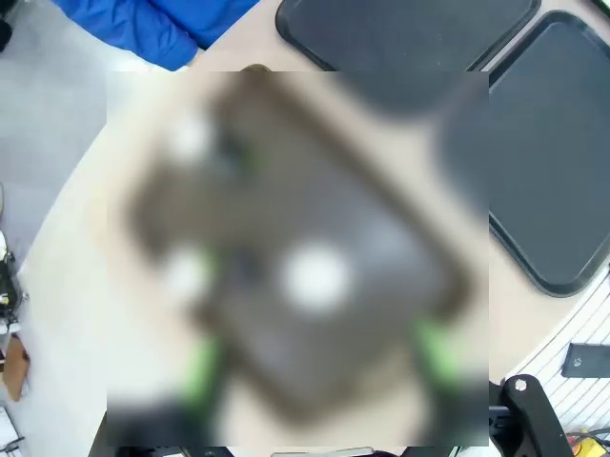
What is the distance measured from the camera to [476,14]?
0.34 metres

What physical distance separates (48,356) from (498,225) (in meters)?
0.82

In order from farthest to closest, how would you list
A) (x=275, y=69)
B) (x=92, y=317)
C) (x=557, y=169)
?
(x=92, y=317) → (x=275, y=69) → (x=557, y=169)

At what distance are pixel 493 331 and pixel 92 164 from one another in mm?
628

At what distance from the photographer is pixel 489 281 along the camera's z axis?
1.124 feet

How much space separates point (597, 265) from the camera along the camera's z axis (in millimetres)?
306

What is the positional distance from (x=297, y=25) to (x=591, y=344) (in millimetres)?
684

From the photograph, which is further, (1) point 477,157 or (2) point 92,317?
(2) point 92,317

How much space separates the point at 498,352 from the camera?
338mm

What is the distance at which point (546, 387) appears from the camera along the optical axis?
17.26 inches

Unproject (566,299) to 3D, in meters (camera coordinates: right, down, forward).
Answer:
(0.305, 0.077, 0.315)

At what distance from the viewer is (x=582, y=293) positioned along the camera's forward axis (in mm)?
305

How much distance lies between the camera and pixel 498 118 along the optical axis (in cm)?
34.2

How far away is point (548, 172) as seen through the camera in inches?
12.87

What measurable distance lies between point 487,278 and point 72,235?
62.4 centimetres

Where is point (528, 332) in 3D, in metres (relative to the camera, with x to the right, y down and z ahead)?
(0.259, 0.115, 0.330)

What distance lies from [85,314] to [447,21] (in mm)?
706

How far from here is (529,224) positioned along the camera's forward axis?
0.33 meters

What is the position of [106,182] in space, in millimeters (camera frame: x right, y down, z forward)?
(-315, -81, 483)

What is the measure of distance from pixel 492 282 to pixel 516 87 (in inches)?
9.28

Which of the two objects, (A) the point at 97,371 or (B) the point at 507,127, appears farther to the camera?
(A) the point at 97,371

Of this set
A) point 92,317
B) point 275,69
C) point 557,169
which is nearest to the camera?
point 557,169
